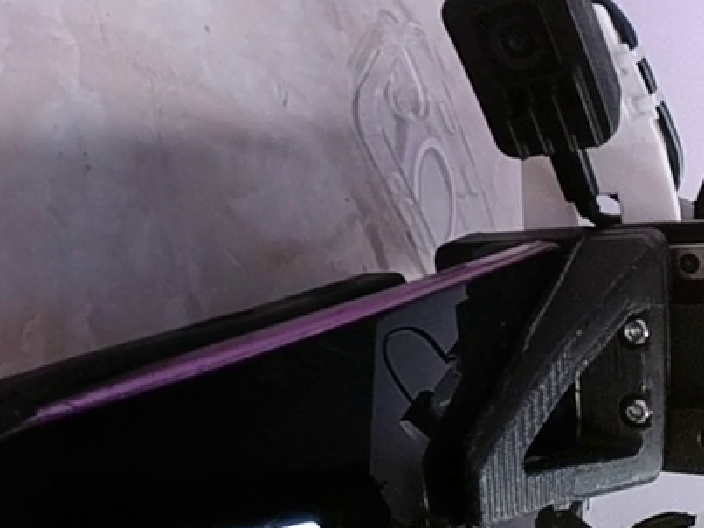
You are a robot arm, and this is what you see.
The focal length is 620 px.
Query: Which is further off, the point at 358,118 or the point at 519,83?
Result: the point at 358,118
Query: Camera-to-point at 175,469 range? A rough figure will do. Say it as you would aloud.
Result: six centimetres
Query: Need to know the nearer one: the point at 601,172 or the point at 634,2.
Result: the point at 601,172
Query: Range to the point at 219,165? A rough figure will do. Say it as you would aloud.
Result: fifteen centimetres
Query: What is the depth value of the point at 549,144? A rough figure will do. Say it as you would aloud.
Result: sixteen centimetres
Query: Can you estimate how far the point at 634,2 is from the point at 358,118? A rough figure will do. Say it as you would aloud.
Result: sixty-five centimetres
